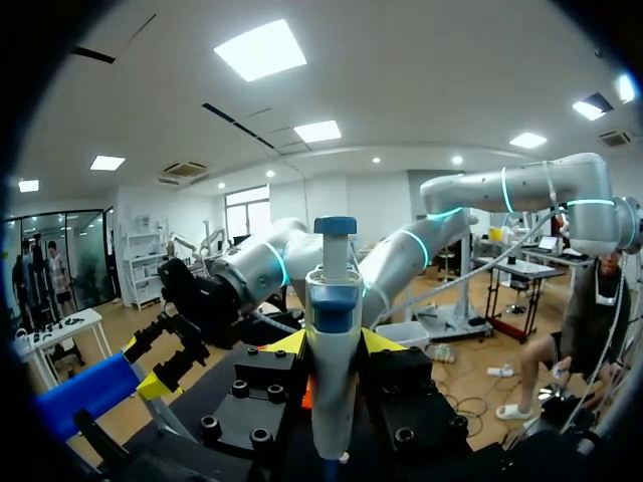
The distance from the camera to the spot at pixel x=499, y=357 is 128.9 cm.
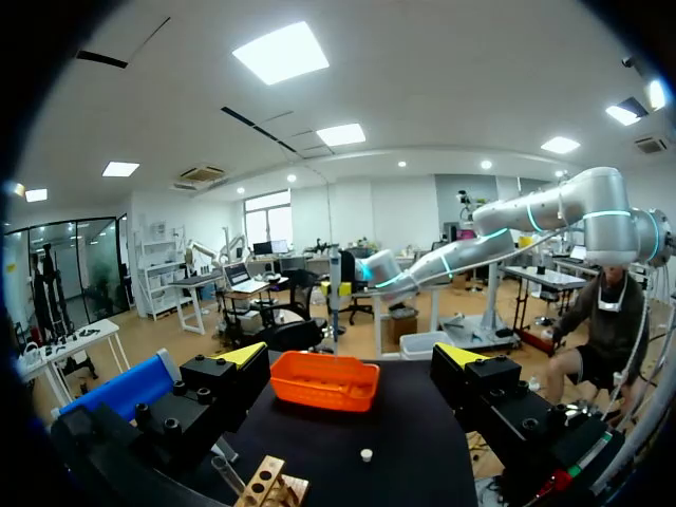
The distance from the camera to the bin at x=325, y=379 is 62.4 cm.
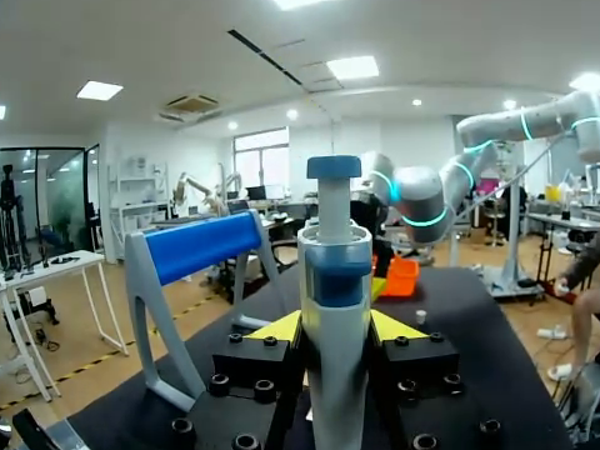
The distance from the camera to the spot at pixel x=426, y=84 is 326.7 cm.
